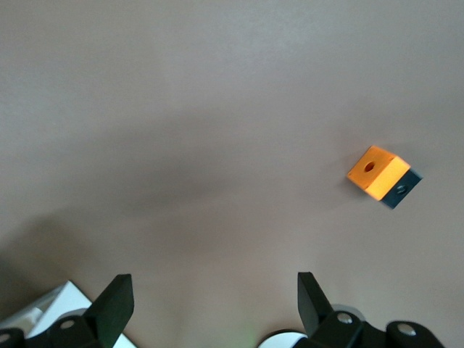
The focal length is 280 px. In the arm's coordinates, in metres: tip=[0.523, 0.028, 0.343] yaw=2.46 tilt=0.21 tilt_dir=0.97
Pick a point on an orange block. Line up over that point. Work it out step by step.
Orange block: pixel (376, 172)
Spot straight below the gripper: (221, 146)
Error right in the picture ~ 0.251 m
Error up in the picture ~ -0.033 m
Picture right, in the arm's axes = (cos(yaw), sin(yaw)) = (cos(2.46), sin(2.46)) = (-0.777, 0.630)
Picture up, in the arm's axes = (-sin(yaw), cos(yaw)) = (-0.630, -0.777)
Move = error right * picture right + error up * picture up = 0.251 * (-0.777, 0.630) + (-0.033) * (-0.630, -0.777) = (-0.174, 0.184) m
Goal = tip + move = (0.523, 0.028) + (-0.174, 0.184) = (0.349, 0.212) m
Distance to move = sqrt((-0.174)**2 + 0.184**2) = 0.253 m
Lined up before moving (within 0.02 m)? 0.253 >= 0.02, so no
